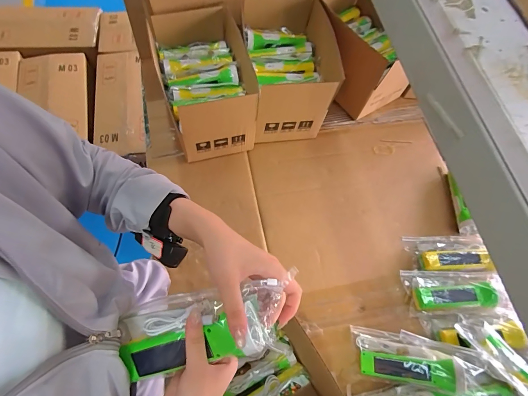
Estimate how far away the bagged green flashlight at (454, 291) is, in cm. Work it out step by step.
Opposite edges: (404, 290), (506, 293)
True span ~ 21.9 cm
Span in the image = sqrt((506 - 404)**2 + (293 - 290)**2) = 102 px
Focal length ~ 300 px
Distance = focal length * true span / span in the image = 300 * 21.9 / 102 = 64.4 cm
